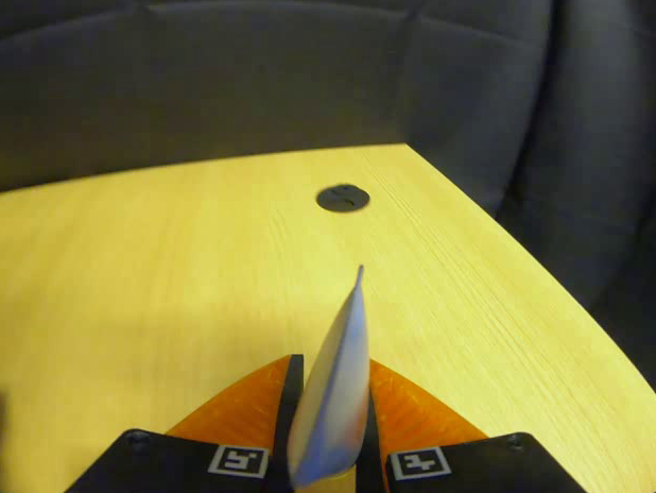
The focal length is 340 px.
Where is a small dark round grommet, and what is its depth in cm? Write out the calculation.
Pixel: (342, 198)
Edge pixels: (316, 198), (369, 198)
Apparent size = 369 - 316 = 53 px
Actual size: about 5.4 cm
Distance = focal length * actual size / apparent size = 340 * 5.4 / 53 = 34.6 cm
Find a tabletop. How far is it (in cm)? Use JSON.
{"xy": [150, 273], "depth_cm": 24.8}
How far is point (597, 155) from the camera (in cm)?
38.6
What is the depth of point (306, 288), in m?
0.239
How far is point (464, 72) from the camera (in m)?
0.405
